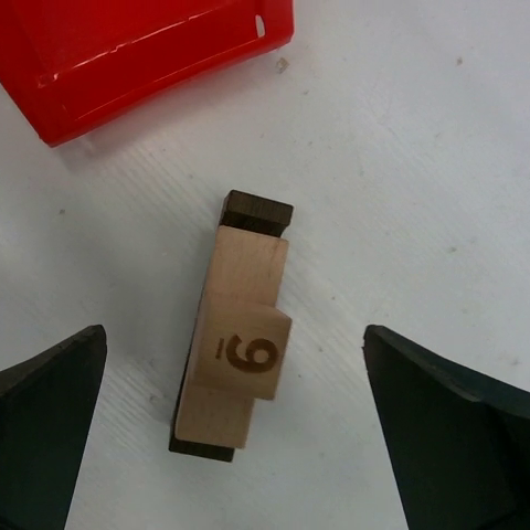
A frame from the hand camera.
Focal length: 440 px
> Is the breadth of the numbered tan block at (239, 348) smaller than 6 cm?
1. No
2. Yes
2
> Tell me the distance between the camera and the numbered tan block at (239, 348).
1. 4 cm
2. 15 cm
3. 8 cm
2
